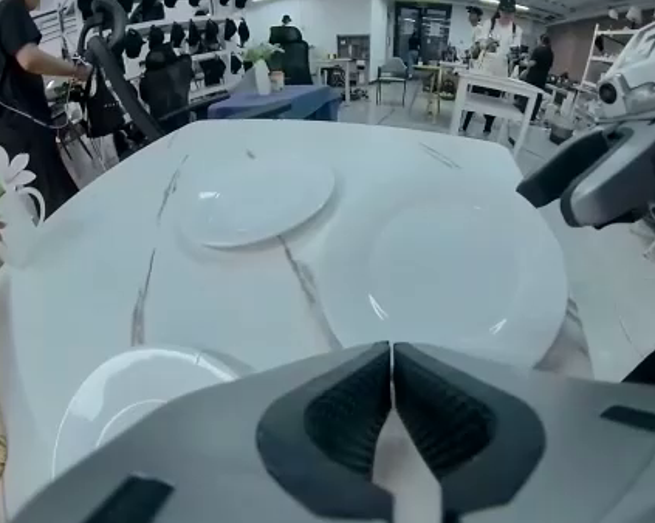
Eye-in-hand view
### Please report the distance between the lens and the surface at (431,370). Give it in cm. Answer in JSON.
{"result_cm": 7.7}

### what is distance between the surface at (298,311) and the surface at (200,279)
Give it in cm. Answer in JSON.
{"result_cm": 8.3}

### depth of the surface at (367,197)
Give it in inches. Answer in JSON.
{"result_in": 8.4}

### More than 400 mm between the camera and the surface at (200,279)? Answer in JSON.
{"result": false}

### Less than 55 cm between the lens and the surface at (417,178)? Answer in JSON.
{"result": true}

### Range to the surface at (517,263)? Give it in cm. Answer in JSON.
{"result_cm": 13.8}

